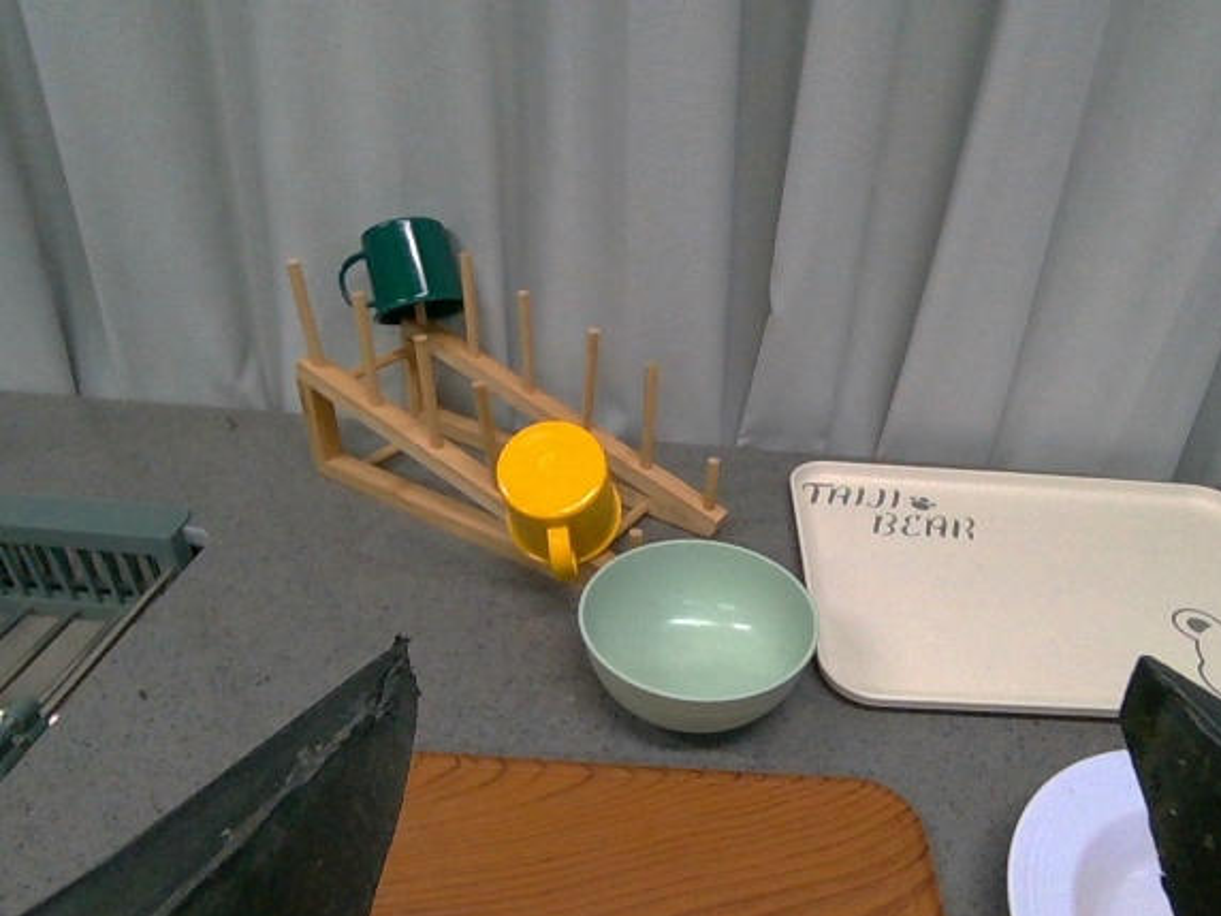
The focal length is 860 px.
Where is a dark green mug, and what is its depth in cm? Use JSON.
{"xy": [406, 267], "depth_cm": 65.6}
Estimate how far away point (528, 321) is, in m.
0.66
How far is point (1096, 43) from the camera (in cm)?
56.4
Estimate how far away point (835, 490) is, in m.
0.71
